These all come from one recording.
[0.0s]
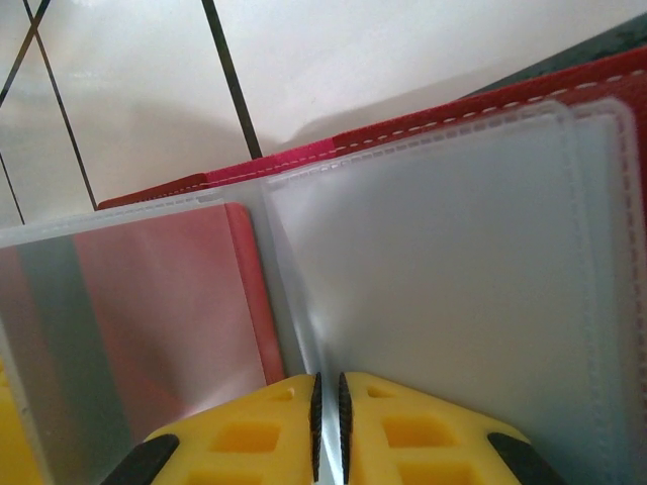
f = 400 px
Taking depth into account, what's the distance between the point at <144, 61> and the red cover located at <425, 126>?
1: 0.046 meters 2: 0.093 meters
2
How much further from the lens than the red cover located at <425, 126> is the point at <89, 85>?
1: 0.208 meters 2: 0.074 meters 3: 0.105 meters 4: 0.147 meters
2
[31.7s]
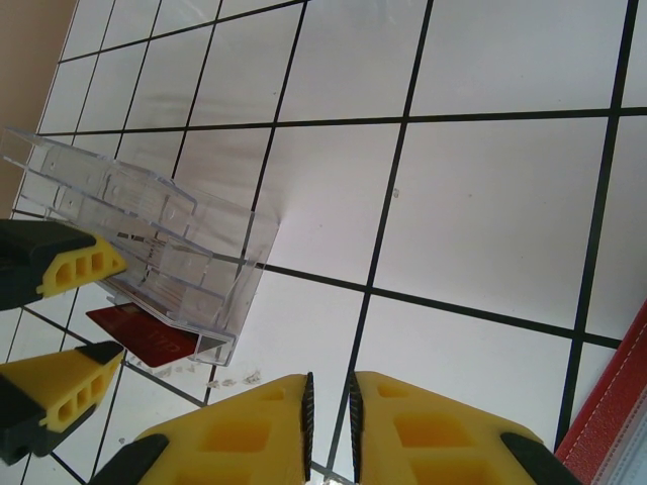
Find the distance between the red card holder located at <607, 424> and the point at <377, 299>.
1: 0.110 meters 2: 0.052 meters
1
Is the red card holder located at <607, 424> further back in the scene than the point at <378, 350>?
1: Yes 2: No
2
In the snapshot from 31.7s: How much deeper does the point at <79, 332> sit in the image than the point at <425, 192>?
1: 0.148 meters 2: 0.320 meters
1
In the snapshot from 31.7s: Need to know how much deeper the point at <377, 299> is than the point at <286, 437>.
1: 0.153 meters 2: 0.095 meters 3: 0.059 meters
1
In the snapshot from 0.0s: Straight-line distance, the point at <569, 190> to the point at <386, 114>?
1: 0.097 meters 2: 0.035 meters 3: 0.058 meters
2
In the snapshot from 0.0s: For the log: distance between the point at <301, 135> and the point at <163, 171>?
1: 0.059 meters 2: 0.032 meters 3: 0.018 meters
1
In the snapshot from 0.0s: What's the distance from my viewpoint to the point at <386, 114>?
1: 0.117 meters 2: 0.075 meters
2
